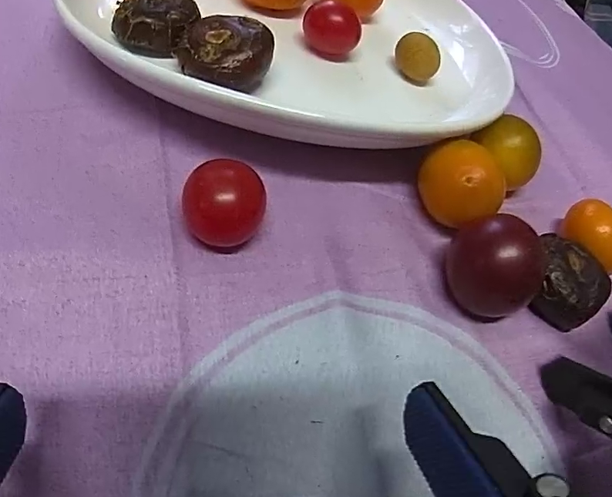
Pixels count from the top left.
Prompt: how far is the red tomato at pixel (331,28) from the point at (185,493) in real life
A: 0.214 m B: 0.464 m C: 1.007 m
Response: A: 0.214 m

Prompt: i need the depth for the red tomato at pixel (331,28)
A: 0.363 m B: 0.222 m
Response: B: 0.222 m

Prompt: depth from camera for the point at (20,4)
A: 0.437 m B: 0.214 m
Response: B: 0.214 m

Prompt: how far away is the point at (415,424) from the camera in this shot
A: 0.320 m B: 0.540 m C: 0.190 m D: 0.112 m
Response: D: 0.112 m

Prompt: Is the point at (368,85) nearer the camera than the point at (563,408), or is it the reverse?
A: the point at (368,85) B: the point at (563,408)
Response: B: the point at (563,408)

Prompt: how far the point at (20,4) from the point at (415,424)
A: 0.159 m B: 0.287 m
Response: B: 0.287 m

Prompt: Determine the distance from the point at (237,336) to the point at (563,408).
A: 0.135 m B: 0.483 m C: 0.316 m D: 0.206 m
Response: A: 0.135 m

